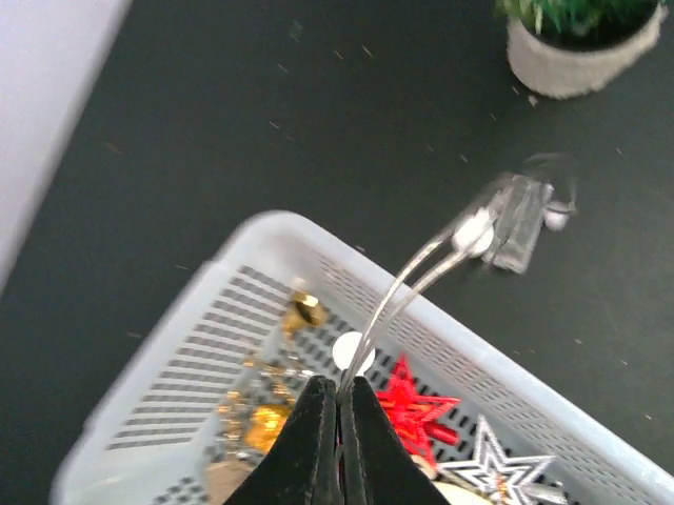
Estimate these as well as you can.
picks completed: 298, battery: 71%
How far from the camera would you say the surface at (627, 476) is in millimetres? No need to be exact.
216 mm.
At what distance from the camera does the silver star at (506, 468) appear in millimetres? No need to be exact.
301 mm.
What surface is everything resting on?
A dark, nearly black surface.
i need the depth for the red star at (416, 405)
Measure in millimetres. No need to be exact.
322 mm.
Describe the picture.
A white plastic basket holding shiny red, silver and gold ornaments sits on a dark surface near a potted green plant, with a gripper reaching in from the bottom edge.
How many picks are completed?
298 picks
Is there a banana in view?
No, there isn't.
